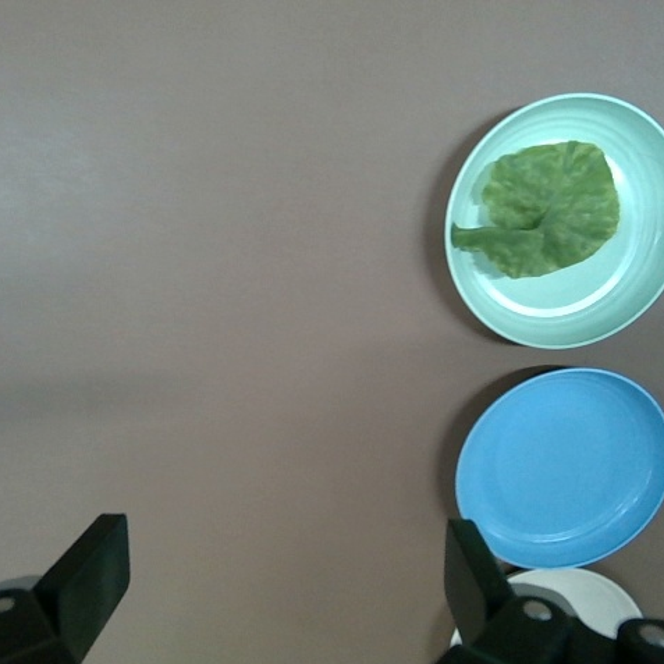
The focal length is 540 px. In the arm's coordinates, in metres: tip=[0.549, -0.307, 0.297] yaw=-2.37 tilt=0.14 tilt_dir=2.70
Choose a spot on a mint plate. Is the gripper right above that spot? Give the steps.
Mint plate: at (652, 266)
Where the gripper would land: (292, 337)
Gap right in the picture ≈ 0.300 m
Gap up in the picture ≈ 0.055 m
Picture right, in the arm's axes = (cos(yaw), sin(yaw)) = (cos(-2.37), sin(-2.37)) = (-0.717, -0.697)
Picture up, in the arm's axes = (-sin(yaw), cos(yaw)) = (0.697, -0.717)
Move = gap right × picture right + gap up × picture up = 0.300 × (-0.717, -0.697) + 0.055 × (0.697, -0.717) = (-0.177, -0.249) m
Target = tip + move = (0.549, -0.307) + (-0.177, -0.249) = (0.372, -0.556) m
Distance to move = √((-0.177)² + (-0.249)²) = 0.305 m
Lined up (within 0.02 m)? 0.305 ≥ 0.02, so no
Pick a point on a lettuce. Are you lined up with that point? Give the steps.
Lettuce: at (542, 209)
Where the gripper would land: (292, 337)
Gap right in the picture ≈ 0.204 m
Gap up in the picture ≈ 0.102 m
Picture right, in the arm's axes = (cos(yaw), sin(yaw)) = (cos(-2.37), sin(-2.37)) = (-0.717, -0.697)
Picture up, in the arm's axes = (-sin(yaw), cos(yaw)) = (0.697, -0.717)
Move = gap right × picture right + gap up × picture up = 0.204 × (-0.717, -0.697) + 0.102 × (0.697, -0.717) = (-0.075, -0.215) m
Target = tip + move = (0.549, -0.307) + (-0.075, -0.215) = (0.474, -0.522) m
Distance to move = √((-0.075)² + (-0.215)²) = 0.228 m
Lined up (within 0.02 m)? 0.228 ≥ 0.02, so no
